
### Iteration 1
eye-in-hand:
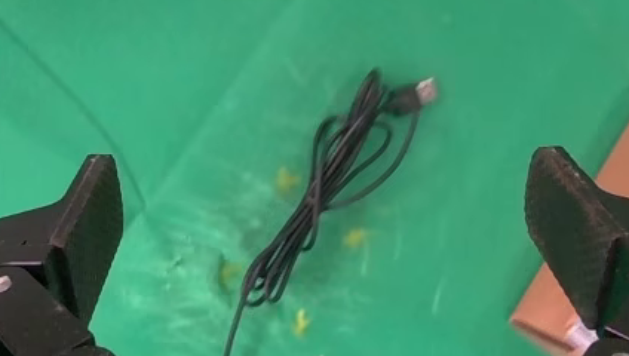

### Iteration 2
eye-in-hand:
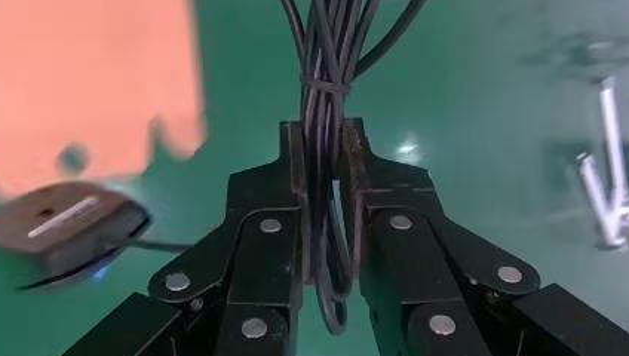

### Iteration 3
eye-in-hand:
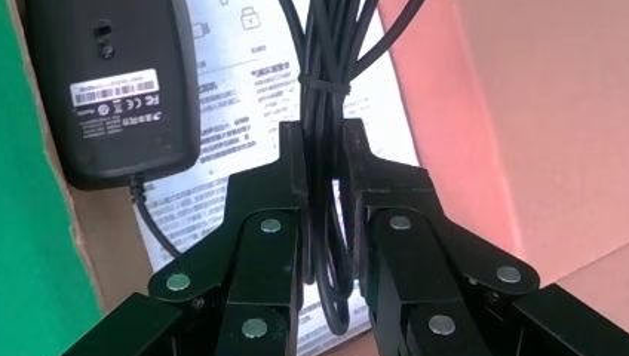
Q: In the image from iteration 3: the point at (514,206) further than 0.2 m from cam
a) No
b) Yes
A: b) Yes
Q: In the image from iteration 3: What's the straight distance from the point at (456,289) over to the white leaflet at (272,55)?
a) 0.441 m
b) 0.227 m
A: b) 0.227 m
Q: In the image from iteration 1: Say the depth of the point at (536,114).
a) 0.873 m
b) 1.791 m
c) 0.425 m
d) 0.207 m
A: c) 0.425 m
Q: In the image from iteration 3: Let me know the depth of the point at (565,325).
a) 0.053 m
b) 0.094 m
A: b) 0.094 m
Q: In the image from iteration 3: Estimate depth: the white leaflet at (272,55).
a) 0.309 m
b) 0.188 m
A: a) 0.309 m
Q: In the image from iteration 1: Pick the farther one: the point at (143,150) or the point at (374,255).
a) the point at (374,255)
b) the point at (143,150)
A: a) the point at (374,255)
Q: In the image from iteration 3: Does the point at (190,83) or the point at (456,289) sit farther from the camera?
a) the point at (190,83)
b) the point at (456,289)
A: a) the point at (190,83)
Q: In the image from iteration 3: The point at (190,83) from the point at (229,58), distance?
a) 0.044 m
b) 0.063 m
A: a) 0.044 m
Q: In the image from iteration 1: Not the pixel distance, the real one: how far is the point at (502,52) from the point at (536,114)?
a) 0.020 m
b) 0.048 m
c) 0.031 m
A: b) 0.048 m
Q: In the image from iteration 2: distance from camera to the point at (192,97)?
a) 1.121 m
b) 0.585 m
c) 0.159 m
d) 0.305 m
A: b) 0.585 m
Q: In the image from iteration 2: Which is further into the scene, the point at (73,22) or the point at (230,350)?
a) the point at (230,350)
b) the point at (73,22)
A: b) the point at (73,22)
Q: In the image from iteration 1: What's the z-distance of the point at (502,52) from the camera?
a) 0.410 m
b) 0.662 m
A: a) 0.410 m
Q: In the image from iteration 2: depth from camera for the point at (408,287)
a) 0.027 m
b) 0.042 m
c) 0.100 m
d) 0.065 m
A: c) 0.100 m
